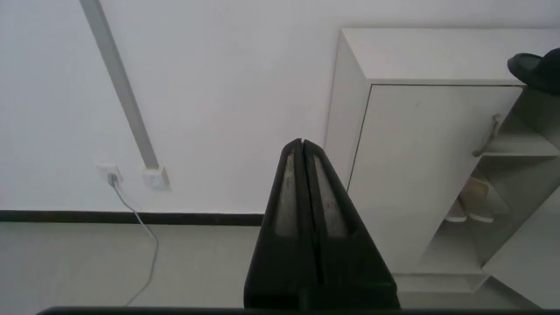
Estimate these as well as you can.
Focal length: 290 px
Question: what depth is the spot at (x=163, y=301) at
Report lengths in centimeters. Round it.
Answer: ~109 centimeters.

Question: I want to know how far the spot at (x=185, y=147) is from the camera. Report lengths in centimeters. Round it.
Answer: ~103 centimeters.

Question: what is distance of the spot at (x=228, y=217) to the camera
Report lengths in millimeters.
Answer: ~1282 millimeters.

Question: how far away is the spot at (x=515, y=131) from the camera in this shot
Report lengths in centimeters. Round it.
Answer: ~81 centimeters.

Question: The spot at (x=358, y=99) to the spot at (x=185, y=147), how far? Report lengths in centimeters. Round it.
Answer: ~68 centimeters.

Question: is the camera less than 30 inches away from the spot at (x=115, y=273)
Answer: No.

